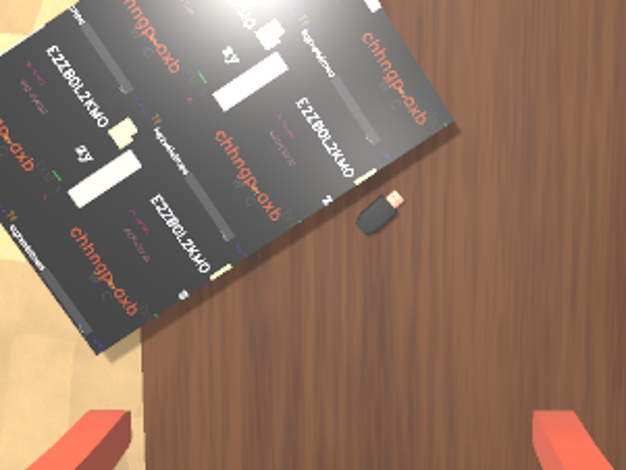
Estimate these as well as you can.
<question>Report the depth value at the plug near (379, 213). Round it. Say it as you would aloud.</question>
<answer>forty centimetres</answer>
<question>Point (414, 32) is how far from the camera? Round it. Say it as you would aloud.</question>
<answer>thirty-nine centimetres</answer>
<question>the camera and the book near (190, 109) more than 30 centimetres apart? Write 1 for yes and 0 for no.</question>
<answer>1</answer>
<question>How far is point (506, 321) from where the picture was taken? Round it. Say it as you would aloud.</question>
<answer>forty-one centimetres</answer>
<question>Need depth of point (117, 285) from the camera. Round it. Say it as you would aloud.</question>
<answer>forty-one centimetres</answer>
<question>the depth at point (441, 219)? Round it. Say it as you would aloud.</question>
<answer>forty-one centimetres</answer>
